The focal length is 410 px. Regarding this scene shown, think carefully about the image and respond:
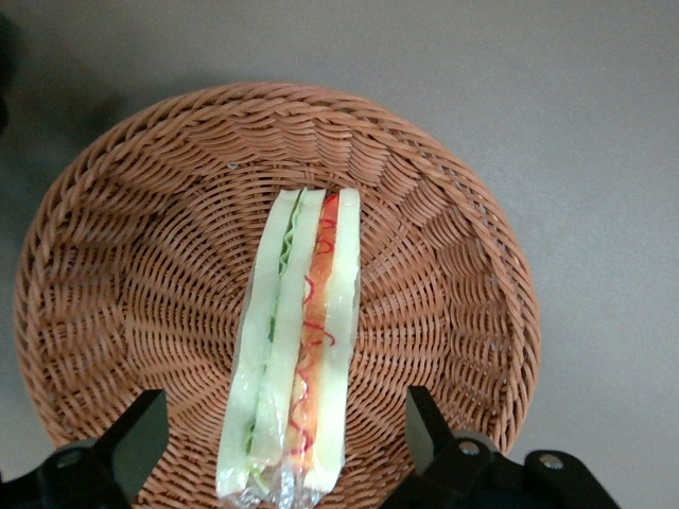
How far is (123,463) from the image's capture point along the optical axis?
0.373ft

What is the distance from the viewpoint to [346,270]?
20.1 cm

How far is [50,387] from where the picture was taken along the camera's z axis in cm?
24.4

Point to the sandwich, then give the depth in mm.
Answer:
(299, 345), 182 mm

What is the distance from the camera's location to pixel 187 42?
0.795ft

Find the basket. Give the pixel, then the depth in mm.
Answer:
(447, 275), 255 mm

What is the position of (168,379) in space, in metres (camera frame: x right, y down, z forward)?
(-0.120, 0.082, 0.282)

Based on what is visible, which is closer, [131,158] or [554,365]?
[131,158]

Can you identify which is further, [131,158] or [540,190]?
[540,190]

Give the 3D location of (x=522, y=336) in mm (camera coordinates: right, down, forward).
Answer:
(94, 40, 214)

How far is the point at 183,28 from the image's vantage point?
0.240 metres

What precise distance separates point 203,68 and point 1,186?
15.4 centimetres

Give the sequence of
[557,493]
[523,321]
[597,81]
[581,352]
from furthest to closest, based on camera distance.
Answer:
[581,352]
[597,81]
[523,321]
[557,493]

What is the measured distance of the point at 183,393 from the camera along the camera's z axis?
28.5cm

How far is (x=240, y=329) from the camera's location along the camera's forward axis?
7.47 inches

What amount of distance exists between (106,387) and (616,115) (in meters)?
0.362

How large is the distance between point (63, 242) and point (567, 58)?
30.5 cm

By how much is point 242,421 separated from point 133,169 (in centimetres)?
14.1

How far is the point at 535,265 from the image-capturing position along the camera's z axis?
0.268 metres
